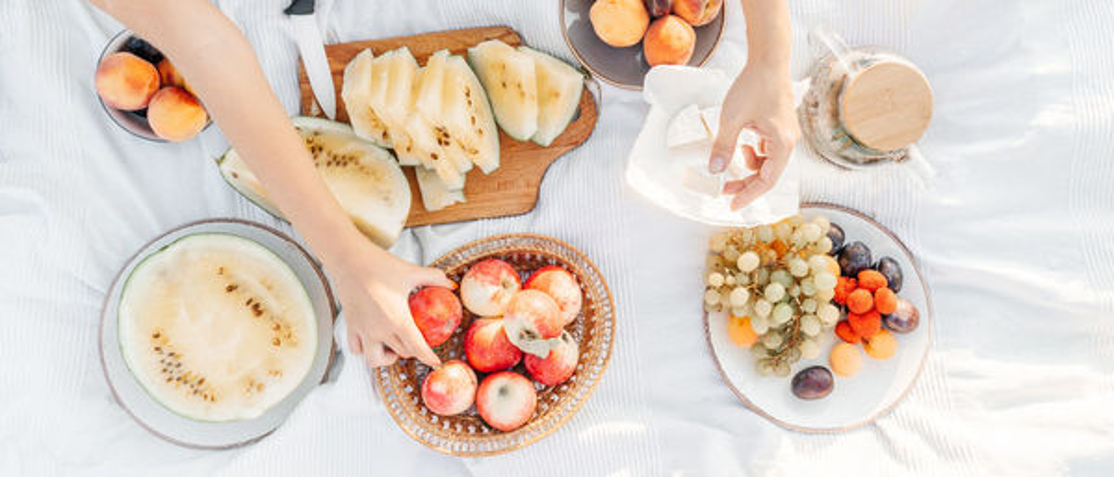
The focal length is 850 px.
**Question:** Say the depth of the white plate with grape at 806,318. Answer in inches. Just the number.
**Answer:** 36.2

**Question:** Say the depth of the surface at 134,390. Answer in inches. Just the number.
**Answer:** 39.3

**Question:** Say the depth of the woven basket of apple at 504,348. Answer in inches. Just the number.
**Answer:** 36.8

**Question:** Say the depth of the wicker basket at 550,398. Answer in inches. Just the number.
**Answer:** 38.3

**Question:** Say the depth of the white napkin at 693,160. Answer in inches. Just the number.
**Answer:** 37.3

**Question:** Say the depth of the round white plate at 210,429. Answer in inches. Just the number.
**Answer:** 39.6

